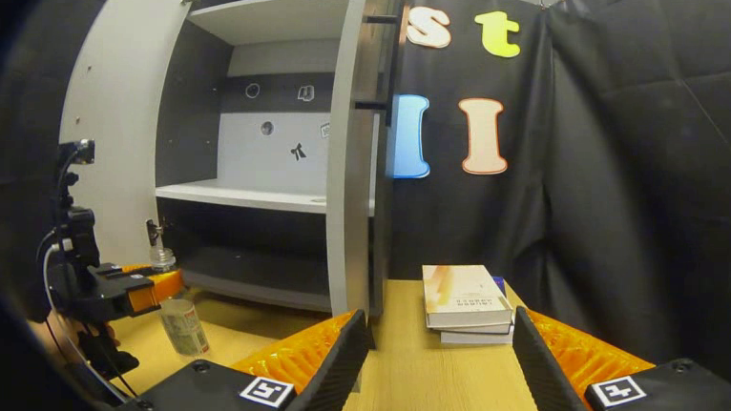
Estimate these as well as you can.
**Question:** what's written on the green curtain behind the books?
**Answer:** the curtain is black, not green.

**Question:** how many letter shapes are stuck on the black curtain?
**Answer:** there are four letter shapes on the curtain.

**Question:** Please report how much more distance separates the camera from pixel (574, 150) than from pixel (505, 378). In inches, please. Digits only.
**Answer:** 14.4

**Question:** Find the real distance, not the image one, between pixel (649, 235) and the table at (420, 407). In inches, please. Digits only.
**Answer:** 29.2

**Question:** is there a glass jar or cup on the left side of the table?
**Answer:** yes, there is.

